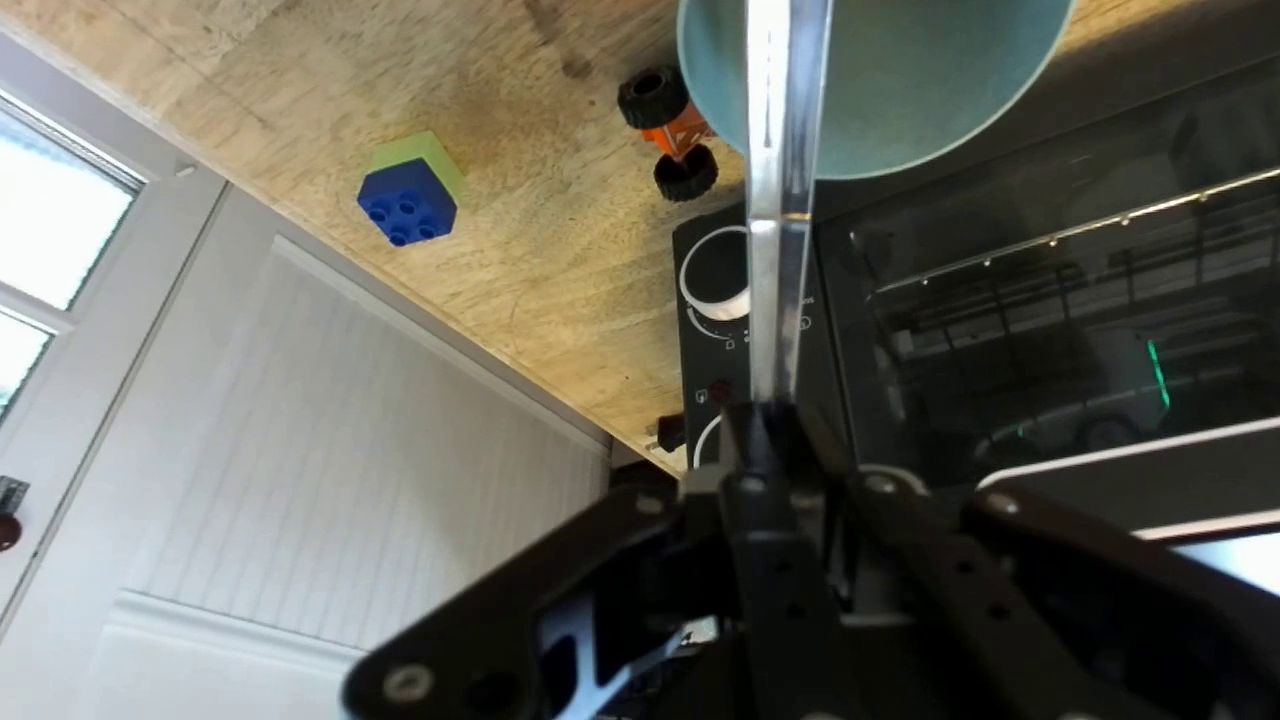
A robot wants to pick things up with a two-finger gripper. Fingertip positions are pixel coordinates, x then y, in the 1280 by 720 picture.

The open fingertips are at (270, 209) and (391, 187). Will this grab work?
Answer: No

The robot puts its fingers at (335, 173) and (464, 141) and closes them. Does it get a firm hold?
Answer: Yes

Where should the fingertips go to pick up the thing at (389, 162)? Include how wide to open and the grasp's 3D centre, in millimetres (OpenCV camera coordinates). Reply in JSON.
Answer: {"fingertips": [[347, 158], [479, 207]], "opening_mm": 67, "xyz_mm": [-117, -93, 375]}

